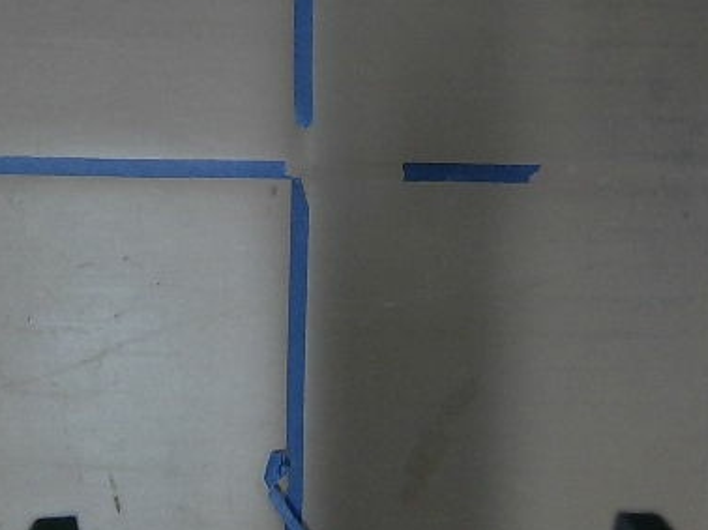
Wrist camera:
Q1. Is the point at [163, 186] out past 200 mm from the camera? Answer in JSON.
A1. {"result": true}

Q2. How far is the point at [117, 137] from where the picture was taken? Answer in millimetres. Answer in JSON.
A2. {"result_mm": 463}

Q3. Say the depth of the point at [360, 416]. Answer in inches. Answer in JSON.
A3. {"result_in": 19.8}

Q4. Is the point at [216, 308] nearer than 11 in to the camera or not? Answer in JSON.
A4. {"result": false}

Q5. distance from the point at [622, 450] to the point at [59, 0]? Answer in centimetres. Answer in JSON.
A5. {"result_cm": 40.3}

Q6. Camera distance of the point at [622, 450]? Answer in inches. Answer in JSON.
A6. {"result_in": 20.3}

